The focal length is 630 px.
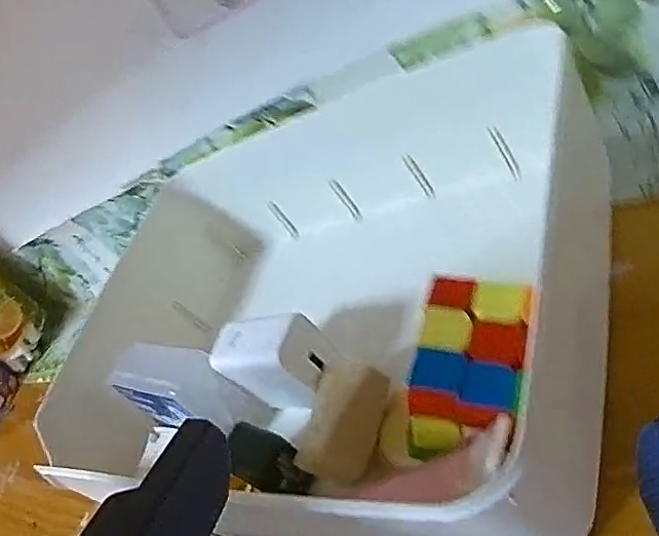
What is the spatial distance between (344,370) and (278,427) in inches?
3.22

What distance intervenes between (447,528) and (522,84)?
9.35 inches

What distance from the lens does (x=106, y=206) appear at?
533mm

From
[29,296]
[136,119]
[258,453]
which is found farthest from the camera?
[29,296]

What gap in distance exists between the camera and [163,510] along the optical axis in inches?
3.52

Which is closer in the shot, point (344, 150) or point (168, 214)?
point (344, 150)

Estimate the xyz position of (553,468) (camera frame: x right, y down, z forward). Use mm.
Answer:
(65, 60, 172)

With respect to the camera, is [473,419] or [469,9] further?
[469,9]

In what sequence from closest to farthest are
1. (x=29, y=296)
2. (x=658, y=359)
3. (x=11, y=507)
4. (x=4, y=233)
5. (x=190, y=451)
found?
(x=190, y=451)
(x=658, y=359)
(x=11, y=507)
(x=4, y=233)
(x=29, y=296)

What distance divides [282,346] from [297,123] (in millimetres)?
154

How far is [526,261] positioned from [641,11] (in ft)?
0.466

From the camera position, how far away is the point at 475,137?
0.355m

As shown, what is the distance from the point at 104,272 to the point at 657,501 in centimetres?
61.4

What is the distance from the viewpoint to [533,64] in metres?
0.302

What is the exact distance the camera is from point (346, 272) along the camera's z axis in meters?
0.410

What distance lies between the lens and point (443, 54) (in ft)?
1.068

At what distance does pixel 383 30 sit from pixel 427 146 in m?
0.079

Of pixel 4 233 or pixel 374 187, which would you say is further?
pixel 4 233

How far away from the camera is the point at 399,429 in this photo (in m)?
0.274

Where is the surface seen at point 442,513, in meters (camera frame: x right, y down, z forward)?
(0.028, 0.065, 0.156)

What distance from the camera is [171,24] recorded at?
1.215ft

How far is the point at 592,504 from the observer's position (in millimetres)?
202

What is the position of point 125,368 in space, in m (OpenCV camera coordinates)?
(-0.128, 0.061, 0.378)
